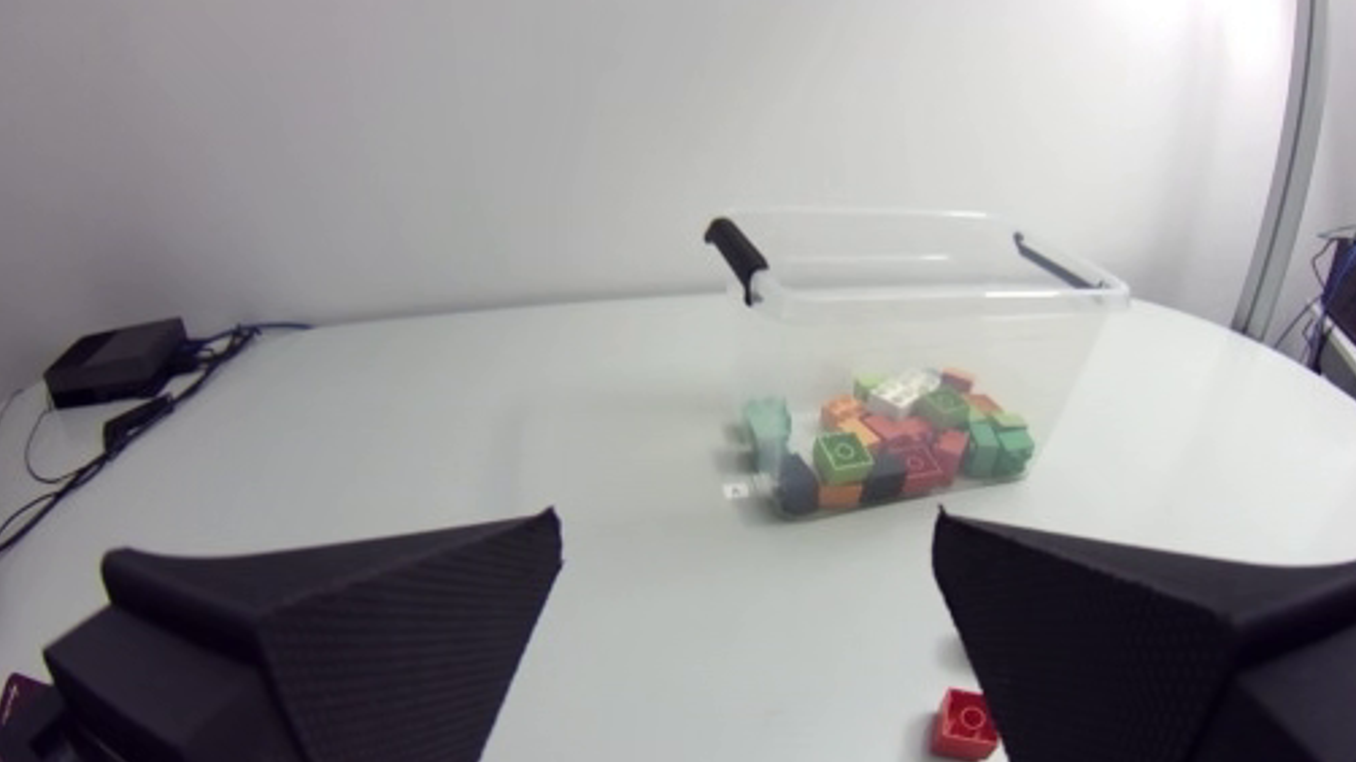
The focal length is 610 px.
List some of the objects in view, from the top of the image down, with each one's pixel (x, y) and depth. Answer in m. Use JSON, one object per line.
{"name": "clear plastic box", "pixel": [884, 358], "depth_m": 0.360}
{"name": "green toy brick", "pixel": [944, 409], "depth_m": 0.400}
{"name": "green toy brick", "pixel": [768, 422], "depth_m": 0.407}
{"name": "green toy brick", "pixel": [1016, 447], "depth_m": 0.445}
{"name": "red toy brick", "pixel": [949, 449], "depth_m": 0.425}
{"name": "green toy brick", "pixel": [841, 458], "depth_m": 0.400}
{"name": "green toy brick", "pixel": [981, 460], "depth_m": 0.443}
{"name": "red toy brick", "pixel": [925, 471], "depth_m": 0.433}
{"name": "orange toy brick", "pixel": [846, 495], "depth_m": 0.423}
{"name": "red toy brick", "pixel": [962, 728], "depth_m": 0.264}

